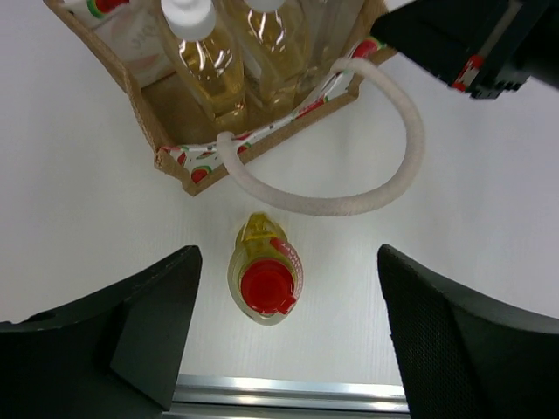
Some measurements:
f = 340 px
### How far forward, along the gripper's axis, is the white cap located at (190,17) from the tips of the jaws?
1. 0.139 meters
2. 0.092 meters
1

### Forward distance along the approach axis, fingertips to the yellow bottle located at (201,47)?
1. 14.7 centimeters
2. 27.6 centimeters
1

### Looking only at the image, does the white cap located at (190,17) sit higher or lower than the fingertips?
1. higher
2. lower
1

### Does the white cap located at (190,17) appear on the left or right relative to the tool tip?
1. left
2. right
1

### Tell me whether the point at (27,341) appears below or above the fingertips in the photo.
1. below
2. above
1

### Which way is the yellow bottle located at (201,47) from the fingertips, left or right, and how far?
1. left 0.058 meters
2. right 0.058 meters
1

